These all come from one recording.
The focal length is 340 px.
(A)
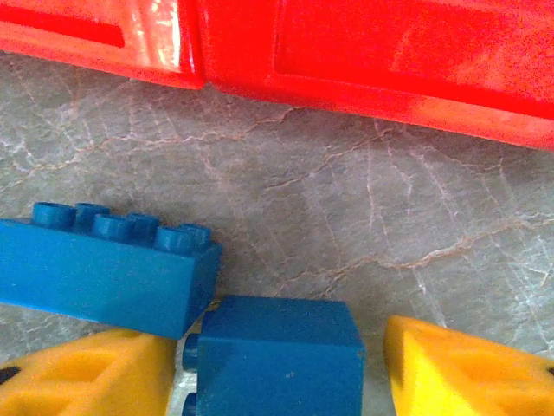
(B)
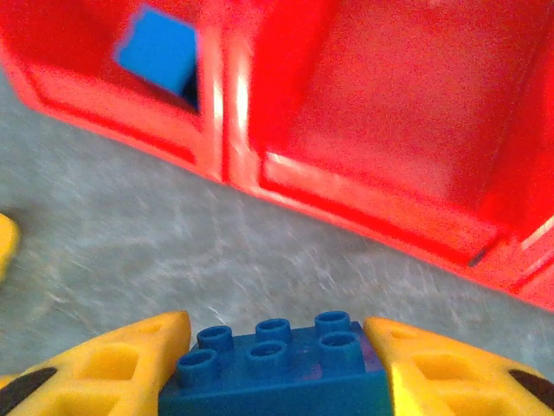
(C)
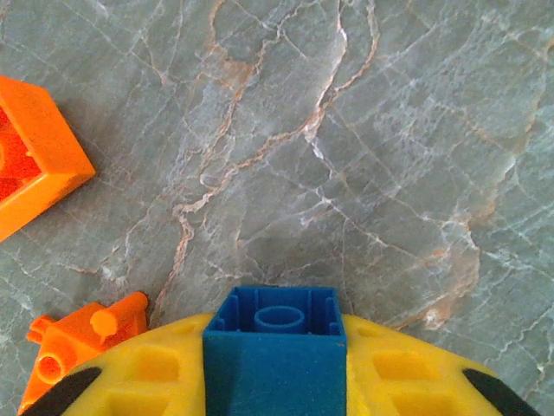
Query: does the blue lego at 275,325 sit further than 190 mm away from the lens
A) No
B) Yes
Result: A) No
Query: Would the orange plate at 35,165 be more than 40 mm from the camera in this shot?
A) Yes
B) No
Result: A) Yes
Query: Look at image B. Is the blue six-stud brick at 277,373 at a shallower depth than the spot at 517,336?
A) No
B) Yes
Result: B) Yes
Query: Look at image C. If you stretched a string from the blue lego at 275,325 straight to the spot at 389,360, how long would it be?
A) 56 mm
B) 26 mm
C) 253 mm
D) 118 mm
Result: B) 26 mm
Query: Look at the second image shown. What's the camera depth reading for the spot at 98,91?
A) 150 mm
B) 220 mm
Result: A) 150 mm
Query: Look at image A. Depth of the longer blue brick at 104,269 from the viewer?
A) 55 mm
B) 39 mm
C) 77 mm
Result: C) 77 mm
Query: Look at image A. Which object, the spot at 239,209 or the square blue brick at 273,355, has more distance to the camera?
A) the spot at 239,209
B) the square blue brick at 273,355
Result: A) the spot at 239,209
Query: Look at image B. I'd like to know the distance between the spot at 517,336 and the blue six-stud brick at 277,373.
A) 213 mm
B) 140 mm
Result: B) 140 mm
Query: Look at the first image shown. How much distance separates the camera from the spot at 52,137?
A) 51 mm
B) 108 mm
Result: B) 108 mm
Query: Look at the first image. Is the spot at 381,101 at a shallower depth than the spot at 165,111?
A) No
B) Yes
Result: B) Yes
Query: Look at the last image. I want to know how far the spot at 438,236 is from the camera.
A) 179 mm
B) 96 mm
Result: B) 96 mm
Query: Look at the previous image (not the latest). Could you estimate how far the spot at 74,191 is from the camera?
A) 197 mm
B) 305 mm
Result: A) 197 mm
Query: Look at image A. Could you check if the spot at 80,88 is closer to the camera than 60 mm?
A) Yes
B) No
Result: B) No
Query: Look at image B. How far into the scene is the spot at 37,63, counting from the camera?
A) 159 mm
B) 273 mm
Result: A) 159 mm
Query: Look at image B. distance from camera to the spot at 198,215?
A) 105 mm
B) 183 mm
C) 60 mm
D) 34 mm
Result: B) 183 mm
